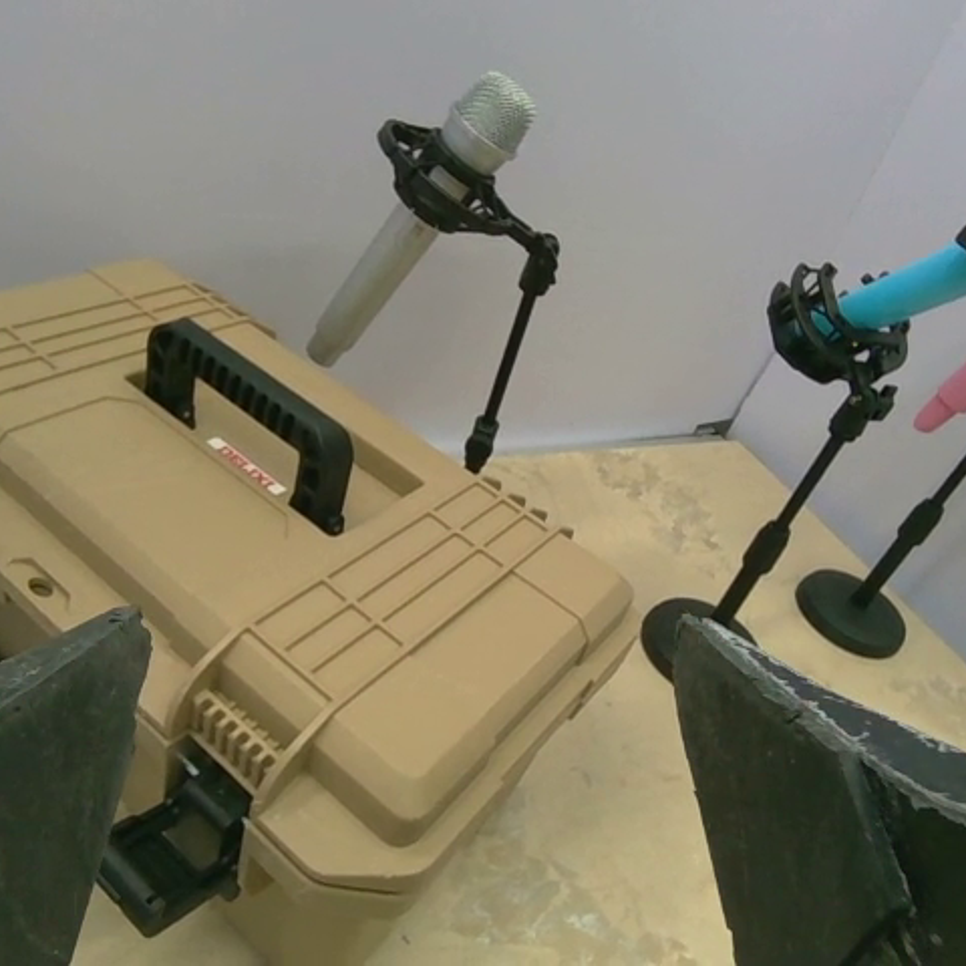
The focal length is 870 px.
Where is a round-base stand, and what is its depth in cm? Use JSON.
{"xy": [862, 628], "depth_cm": 83.0}
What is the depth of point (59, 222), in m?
0.609
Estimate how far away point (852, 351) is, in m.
0.604
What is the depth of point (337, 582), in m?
0.409
